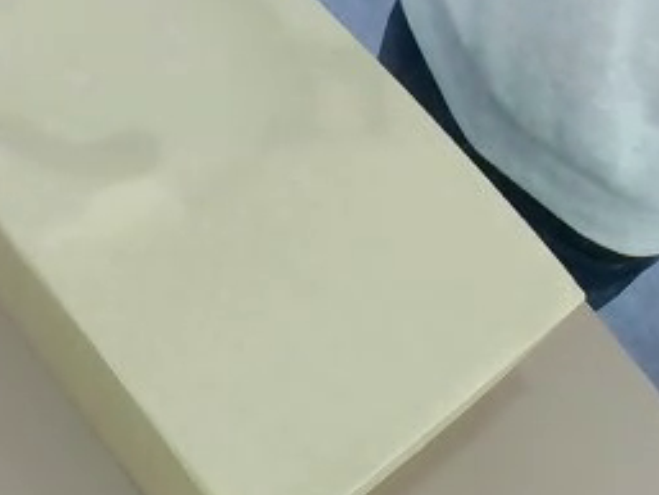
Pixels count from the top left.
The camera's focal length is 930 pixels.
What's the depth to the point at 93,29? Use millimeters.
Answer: approx. 459 millimeters
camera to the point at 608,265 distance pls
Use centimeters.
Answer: approx. 82.0 centimeters
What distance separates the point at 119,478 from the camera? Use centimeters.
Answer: approx. 48.0 centimeters
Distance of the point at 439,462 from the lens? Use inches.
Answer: approx. 20.9 inches
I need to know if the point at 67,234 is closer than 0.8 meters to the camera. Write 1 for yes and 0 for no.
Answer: 1
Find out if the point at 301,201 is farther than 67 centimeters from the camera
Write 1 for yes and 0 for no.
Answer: 0
